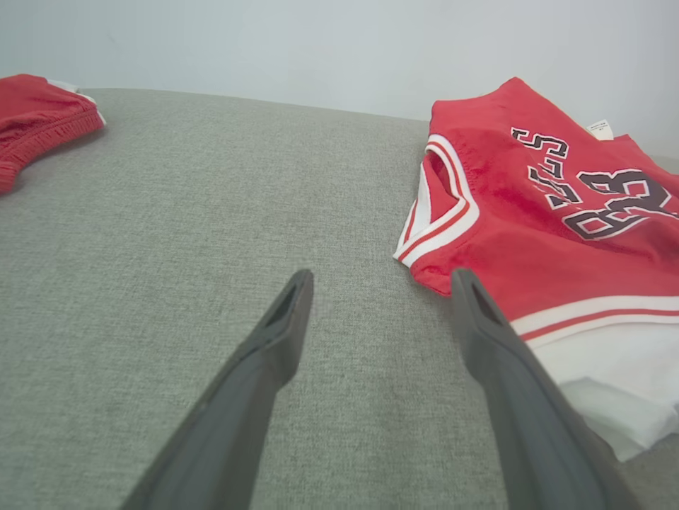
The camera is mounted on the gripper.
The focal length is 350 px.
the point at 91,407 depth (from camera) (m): 0.149
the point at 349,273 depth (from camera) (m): 0.201
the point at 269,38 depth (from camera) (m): 0.551
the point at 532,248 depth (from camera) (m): 0.195
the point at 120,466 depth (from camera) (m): 0.136
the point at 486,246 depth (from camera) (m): 0.193
